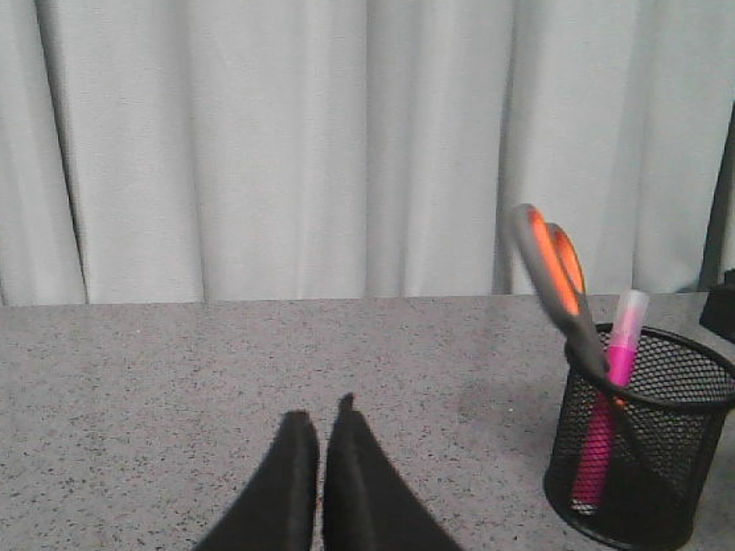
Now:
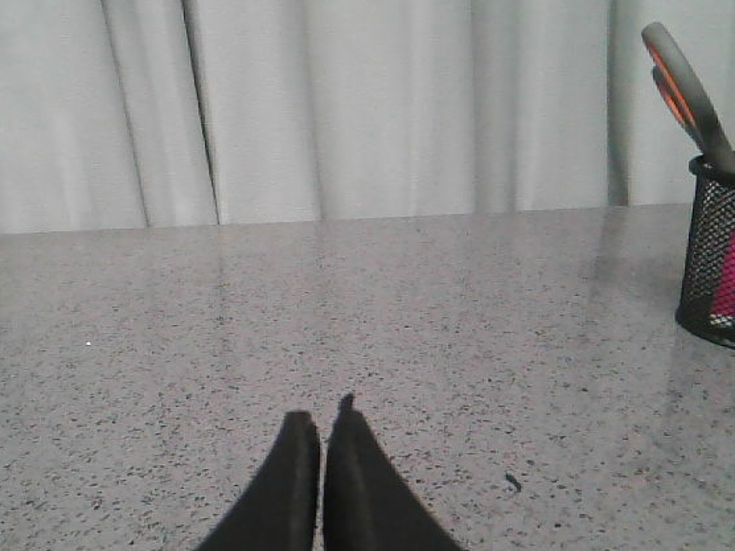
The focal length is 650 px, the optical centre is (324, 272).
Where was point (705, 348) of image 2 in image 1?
[572, 540]
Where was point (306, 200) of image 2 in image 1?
[186, 279]
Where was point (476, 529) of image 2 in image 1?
out of view
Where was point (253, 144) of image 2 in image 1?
[127, 221]
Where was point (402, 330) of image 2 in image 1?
hidden
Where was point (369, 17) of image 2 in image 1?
[260, 94]
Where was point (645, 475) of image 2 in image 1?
out of view
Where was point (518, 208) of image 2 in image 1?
[407, 291]
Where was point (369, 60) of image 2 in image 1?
[259, 137]
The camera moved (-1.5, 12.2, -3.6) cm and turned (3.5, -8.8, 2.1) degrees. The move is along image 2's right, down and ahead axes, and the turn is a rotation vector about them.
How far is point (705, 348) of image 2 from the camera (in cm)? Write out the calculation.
Same point in image 1: (572, 540)
Lens distortion: small
Without the rotation = (572, 540) rotated by (-3.5, 8.8, -2.1) degrees = (716, 599)
Disparity in y = 599 - 348 = 251 px
Pixels from centre = 599 - 272 = 327 px
Depth = (focal length * move down - pixels from centre * move ahead) / disparity = (650 * 12.2 - 327 * (-3.6)) / 251 = (7930 - (-1177.2)) / 251 = 9107.2 / 251 = 36.3 cm
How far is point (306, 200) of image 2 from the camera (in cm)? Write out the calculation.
Same point in image 1: (186, 279)
Lens distortion: small
Without the rotation = (186, 279) rotated by (-3.5, 8.8, -2.1) degrees = (289, 321)
Disparity in y = 321 - 200 = 121 px
Pixels from centre = 321 - 272 = 49 px
Depth = (focal length * move down - pixels from centre * move ahead) / disparity = (650 * 12.2 - 49 * (-3.6)) / 121 = (7930 - (-176.4)) / 121 = 8106.4 / 121 = 67.0 cm
